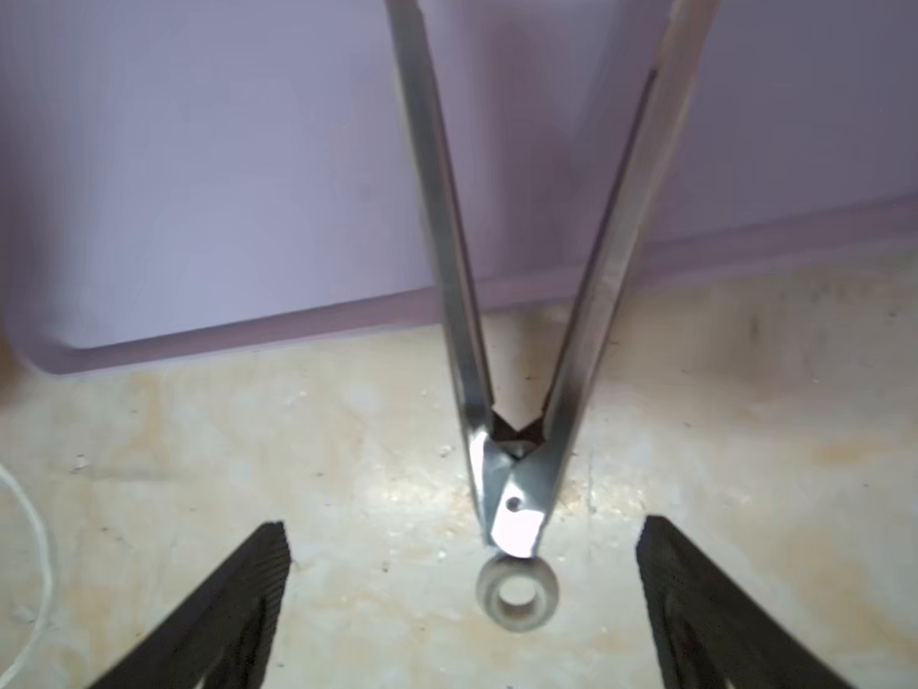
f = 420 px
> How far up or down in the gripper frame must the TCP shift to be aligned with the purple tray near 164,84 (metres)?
up: 0.087 m
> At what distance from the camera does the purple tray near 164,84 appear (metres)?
about 0.164 m
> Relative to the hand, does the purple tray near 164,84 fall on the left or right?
left
